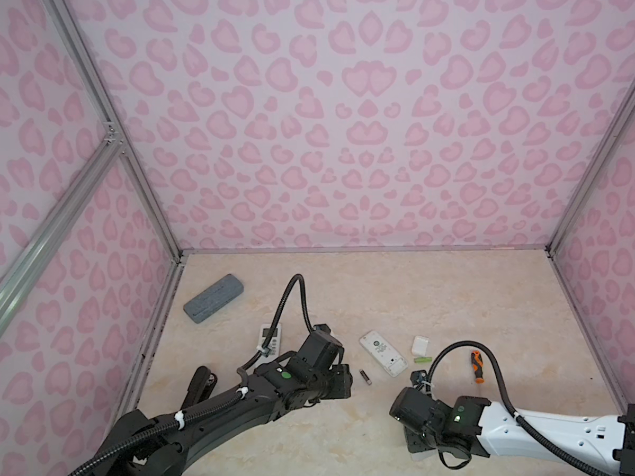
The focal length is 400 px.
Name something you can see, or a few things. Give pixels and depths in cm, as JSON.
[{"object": "grey rectangular sponge block", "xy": [213, 298], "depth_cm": 107.4}]
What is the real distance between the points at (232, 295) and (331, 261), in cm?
31.0
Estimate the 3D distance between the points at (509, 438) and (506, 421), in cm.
2.3
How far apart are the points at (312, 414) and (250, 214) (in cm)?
59.8
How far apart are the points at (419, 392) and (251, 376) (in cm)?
27.7
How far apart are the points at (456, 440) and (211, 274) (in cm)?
85.1
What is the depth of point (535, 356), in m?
1.01
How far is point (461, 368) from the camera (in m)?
0.98
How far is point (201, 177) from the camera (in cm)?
106.4
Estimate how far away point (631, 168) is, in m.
0.95
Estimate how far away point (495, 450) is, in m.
0.57
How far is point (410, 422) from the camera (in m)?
0.66
